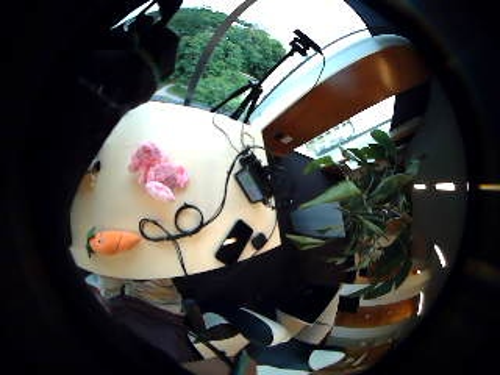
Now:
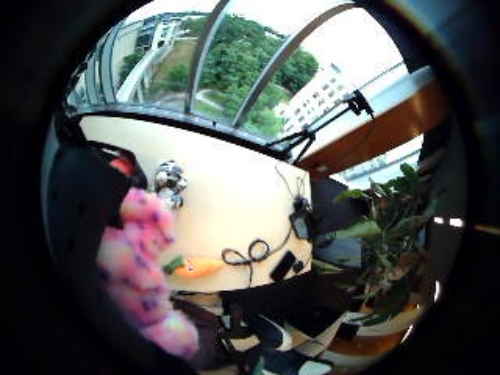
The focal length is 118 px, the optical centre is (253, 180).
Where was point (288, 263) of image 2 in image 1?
[241, 236]
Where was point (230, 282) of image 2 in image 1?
[157, 264]
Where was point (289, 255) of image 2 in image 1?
[242, 226]
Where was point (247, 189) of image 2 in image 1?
[171, 143]
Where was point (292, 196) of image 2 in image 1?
[237, 151]
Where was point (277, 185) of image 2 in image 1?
[215, 137]
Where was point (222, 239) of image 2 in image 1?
[138, 204]
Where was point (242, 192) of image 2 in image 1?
[164, 146]
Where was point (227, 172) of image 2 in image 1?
[148, 126]
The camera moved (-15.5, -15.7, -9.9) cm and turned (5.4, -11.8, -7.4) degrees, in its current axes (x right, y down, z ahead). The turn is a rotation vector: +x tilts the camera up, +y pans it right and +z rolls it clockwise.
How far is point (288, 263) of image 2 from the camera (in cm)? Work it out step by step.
Same point in image 1: (241, 236)
Lens distortion: too large to triangulate
Estimated depth: about 46.0 cm
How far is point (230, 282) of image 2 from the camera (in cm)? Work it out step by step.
Same point in image 1: (157, 264)
Lens distortion: too large to triangulate
Estimated depth: about 34.2 cm
